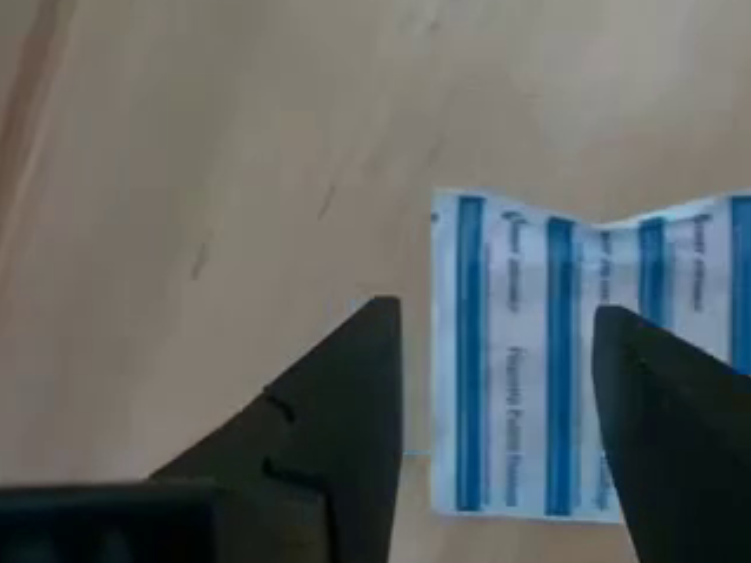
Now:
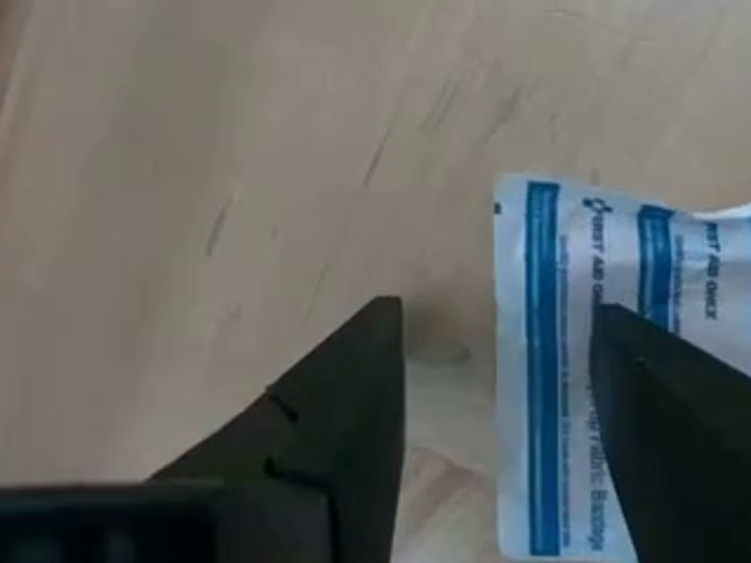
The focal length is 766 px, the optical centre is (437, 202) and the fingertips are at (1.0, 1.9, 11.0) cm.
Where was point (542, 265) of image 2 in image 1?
[470, 266]
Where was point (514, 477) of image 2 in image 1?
[445, 445]
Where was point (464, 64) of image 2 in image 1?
[400, 114]
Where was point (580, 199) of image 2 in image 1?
[501, 211]
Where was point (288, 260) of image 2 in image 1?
[261, 273]
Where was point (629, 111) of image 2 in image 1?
[533, 147]
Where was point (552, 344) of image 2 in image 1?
[476, 333]
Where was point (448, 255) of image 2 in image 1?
[393, 260]
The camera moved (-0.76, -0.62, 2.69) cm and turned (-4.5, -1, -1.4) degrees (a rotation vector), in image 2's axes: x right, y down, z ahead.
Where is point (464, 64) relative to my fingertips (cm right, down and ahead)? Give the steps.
Same point in image 1: (400, 114)
Lens distortion: small
With the camera's turn undone = (400, 114) rotated by (4.5, 1, 1.4) degrees = (416, 52)
Parallax in x = 416 - 464 = -48 px
Pixels from centre = 416 - 437 = -21 px
Depth = (focal length * move right - pixels from centre * move ahead) / parallax = (766 * (-0.76) - (-21) * 2.69) / (-48) = (-582.16 - (-56.49)) / (-48) = -525.67 / (-48) = 11.0 cm
Right of the camera = (x - centre x) * depth / focal length = (464 - 437) * 11.0 / 766 = 0.4 cm
Down from the camera = (y - centre y) * depth / focal length = (64 - 202) * 11.0 / 766 = -2.0 cm
From the fingertips = (right, down, depth) - fingertips = (0.4, -2.0, 11.0) - (1.0, 1.9, 11.0) = (-0.6, -3.9, 0.0) cm
Between the fingers? no
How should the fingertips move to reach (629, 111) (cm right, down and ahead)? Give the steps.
Same point in image 1: (533, 147)
Lens distortion: small
With the camera's turn undone = (533, 147) rotated by (4.5, 1, 1.4) degrees = (550, 88)
Parallax in x = 550 - 629 = -79 px
Pixels from centre = 550 - 437 = 113 px
Depth = (focal length * move right - pixels from centre * move ahead) / parallax = (766 * (-0.76) - 113 * 2.69) / (-79) = (-582.16 - 303.97) / (-79) = -886.13 / (-79) = 11.2 cm
Right of the camera = (x - centre x) * depth / focal length = (629 - 437) * 11.2 / 766 = 2.8 cm
Down from the camera = (y - centre y) * depth / focal length = (111 - 202) * 11.2 / 766 = -1.3 cm
From the fingertips = (right, down, depth) - fingertips = (2.8, -1.3, 11.2) - (1.0, 1.9, 11.0) = (1.8, -3.2, 0.2) cm
Between the fingers? no
